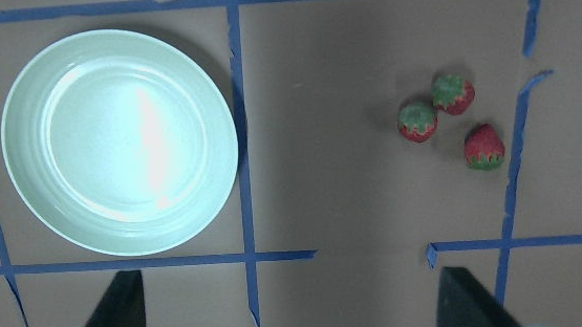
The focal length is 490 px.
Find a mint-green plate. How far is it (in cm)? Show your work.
Position in the image: (119, 140)
Opposite edges: (12, 89), (227, 196)
Span in pixels = √((227 - 12)² + (196 - 89)²) = 240 px
Real span ≈ 19.6 cm
Distance from the camera = focal length · real span / span in pixels = 490 · 19.6 / 240 = 40.0 cm
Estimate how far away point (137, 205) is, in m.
0.447
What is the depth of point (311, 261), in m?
0.470
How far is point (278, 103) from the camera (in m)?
0.418
